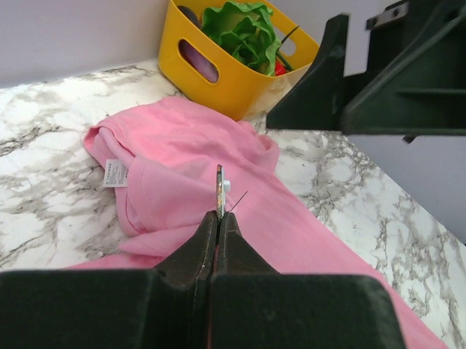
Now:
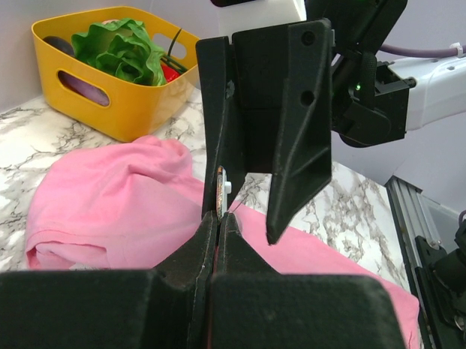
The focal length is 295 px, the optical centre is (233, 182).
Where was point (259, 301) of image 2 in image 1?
on the gripper
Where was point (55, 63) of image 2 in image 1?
[181, 31]
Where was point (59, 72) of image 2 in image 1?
[181, 40]
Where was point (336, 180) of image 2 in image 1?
[414, 222]
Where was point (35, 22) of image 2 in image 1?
out of view
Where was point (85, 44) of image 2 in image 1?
[212, 20]
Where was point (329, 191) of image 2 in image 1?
[404, 231]
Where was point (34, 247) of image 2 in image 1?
[120, 196]
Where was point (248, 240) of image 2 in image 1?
[312, 255]
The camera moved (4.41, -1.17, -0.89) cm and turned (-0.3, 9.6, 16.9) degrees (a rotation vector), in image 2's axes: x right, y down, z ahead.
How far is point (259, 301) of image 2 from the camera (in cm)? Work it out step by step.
Same point in image 1: it moves with the camera, so can't triangulate
Estimated depth ~ 3.2 cm
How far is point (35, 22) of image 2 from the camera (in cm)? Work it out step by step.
Same point in image 1: out of view, so can't triangulate
Estimated depth ~ 42.1 cm
